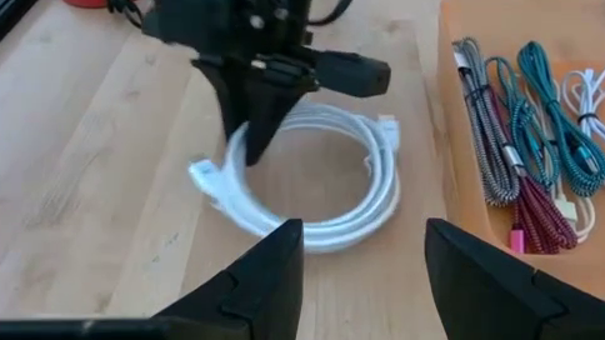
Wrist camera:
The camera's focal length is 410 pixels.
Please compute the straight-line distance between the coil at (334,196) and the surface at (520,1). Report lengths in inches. 9.6
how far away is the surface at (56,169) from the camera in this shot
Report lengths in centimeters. 36.3
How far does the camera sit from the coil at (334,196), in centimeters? 31.6
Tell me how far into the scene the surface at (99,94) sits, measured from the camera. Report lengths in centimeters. 42.1
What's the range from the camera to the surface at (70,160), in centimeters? 36.8
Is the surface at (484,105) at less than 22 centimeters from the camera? no
